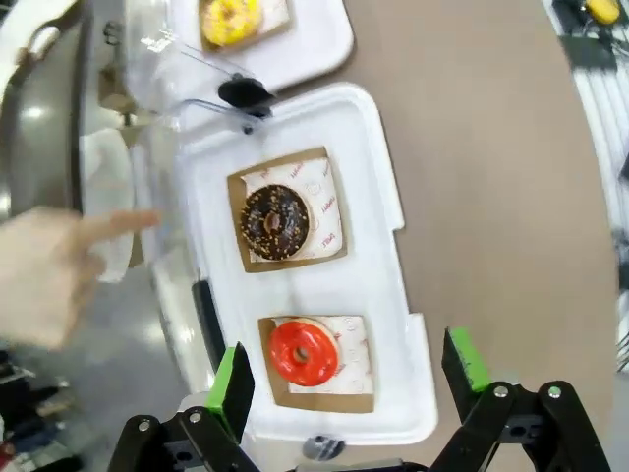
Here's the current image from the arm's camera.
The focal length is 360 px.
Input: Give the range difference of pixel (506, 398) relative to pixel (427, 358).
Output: -11.8 inches
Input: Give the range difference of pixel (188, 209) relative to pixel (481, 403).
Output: 15.7 inches
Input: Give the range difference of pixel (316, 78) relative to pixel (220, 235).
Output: -2.7 inches
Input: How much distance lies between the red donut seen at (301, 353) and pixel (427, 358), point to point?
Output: 6.2 inches
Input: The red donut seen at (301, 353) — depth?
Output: 17.3 inches
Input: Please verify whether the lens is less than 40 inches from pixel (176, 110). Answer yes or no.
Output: yes
